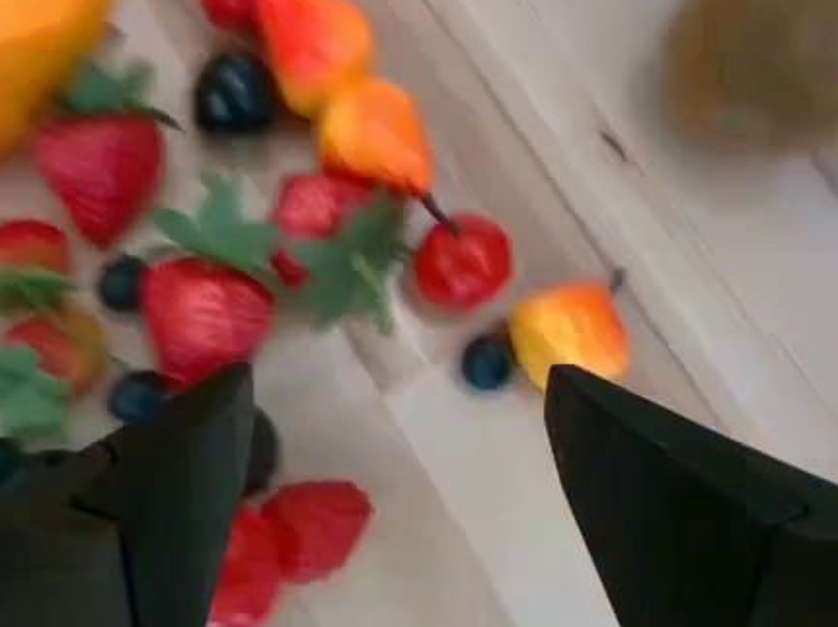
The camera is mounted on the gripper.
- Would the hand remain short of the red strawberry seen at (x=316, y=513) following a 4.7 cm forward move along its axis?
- No
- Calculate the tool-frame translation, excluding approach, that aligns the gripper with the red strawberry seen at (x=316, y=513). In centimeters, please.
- Left by 1.7 cm, then down by 4.5 cm
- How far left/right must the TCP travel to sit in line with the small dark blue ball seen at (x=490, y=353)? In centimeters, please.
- Right by 2.8 cm
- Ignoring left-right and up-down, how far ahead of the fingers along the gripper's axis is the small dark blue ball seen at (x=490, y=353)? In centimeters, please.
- 5.3 cm
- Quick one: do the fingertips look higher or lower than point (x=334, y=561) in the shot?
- Higher
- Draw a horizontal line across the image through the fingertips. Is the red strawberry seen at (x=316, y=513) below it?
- Yes
